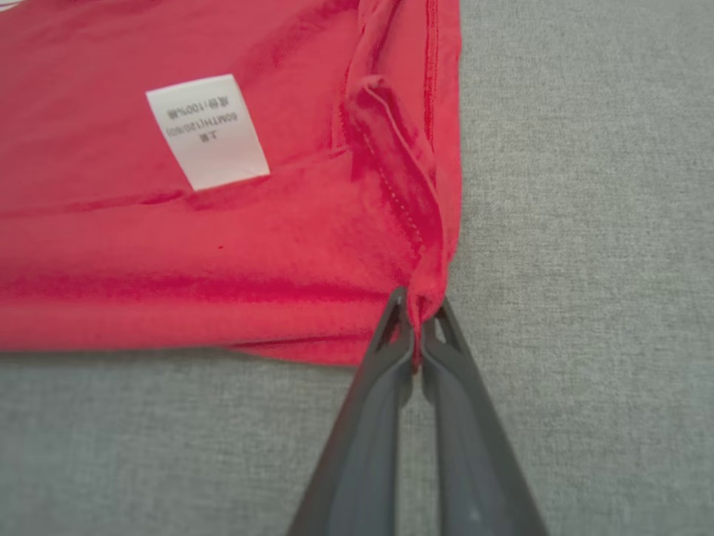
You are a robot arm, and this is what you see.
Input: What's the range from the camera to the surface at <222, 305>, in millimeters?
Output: 129 millimeters
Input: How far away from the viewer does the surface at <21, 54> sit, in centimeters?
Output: 21.2 centimeters
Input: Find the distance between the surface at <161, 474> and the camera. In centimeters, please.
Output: 12.0 centimeters
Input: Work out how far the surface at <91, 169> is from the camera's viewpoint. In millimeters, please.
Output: 169 millimeters
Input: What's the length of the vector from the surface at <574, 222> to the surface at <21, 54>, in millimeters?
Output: 293 millimeters
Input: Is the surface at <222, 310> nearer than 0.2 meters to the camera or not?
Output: yes
